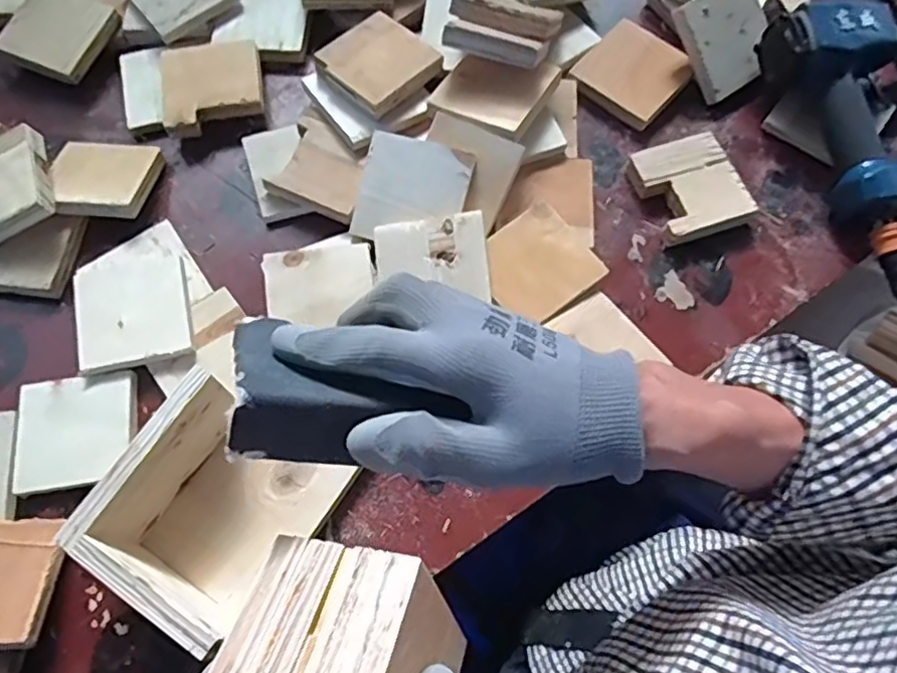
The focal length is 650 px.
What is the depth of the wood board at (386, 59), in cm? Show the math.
Endpoints: (345, 32), (417, 93)
Actual size: about 8.5 cm
Size in the image = sqrt((417 - 345)^2 + (93 - 32)^2) = 94 px
Distance = focal length * actual size / size in the image = 650 * 8.5 / 94 = 58.8 cm
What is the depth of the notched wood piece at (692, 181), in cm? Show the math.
Endpoints: (663, 143), (716, 233)
Actual size: about 9.3 cm
Size in the image = sqrt((716 - 663)^2 + (233 - 143)^2) = 104 px
Distance = focal length * actual size / size in the image = 650 * 9.3 / 104 = 58.1 cm
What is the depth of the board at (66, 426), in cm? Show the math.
Endpoints: (73, 377), (73, 489)
Actual size: about 8.9 cm
Size in the image = 489 - 377 = 112 px
Distance = focal length * actual size / size in the image = 650 * 8.9 / 112 = 51.7 cm
